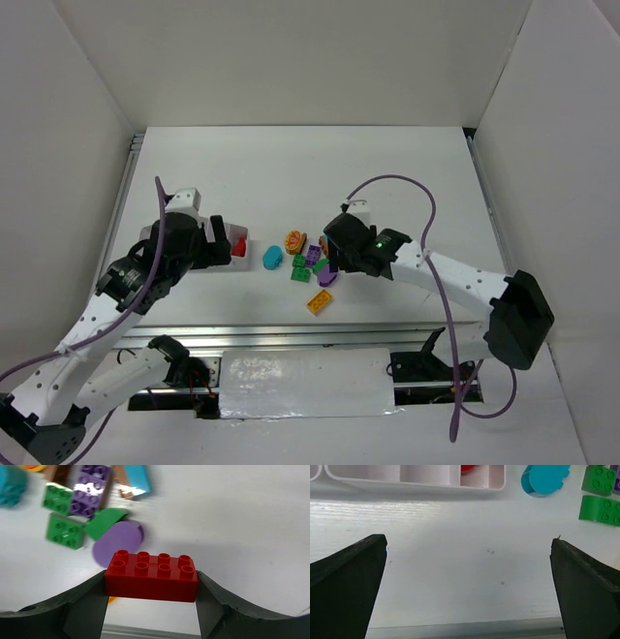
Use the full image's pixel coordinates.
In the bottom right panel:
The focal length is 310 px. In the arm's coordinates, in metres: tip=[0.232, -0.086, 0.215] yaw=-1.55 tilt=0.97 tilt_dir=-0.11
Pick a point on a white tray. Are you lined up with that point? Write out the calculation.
White tray: pixel (417, 486)
Spot straight below the gripper: (440, 537)
Error right in the image: about -0.026 m
Error up in the image: about 0.045 m
Image right, in the arm's axes = (cos(yaw), sin(yaw)) = (cos(-1.55), sin(-1.55)) = (0.021, -1.000)
Image up, in the arm's axes = (-sin(yaw), cos(yaw)) = (1.000, 0.021)
Move = error right * image right + error up * image up = -0.026 * (0.021, -1.000) + 0.045 * (1.000, 0.021) = (0.044, 0.027) m
Target = tip + move = (0.232, -0.086) + (0.044, 0.027) = (0.276, -0.059) m
Distance to move = sqrt(0.044^2 + 0.027^2) = 0.052 m
Lined up (within 0.02 m)? 0.052 >= 0.02, so no
